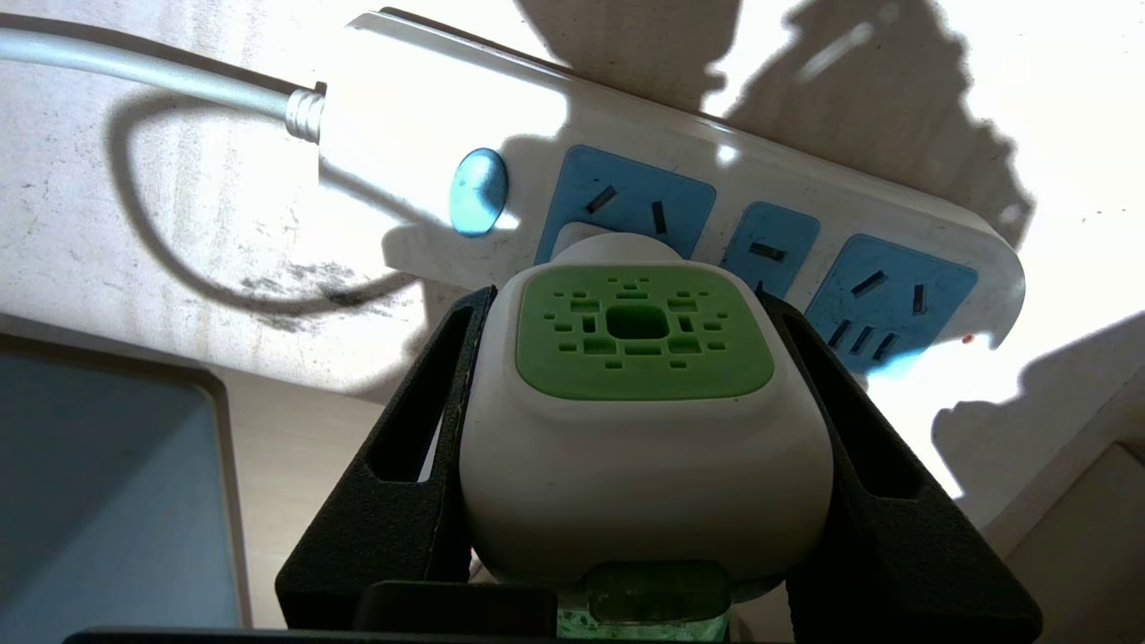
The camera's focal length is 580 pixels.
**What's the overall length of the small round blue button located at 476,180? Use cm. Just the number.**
2.1

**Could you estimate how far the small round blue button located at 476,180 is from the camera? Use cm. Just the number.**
13.3

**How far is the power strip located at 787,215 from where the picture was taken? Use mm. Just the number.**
127

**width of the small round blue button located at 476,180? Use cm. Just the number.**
1.3

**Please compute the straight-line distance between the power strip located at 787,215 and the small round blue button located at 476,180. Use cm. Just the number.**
7.0

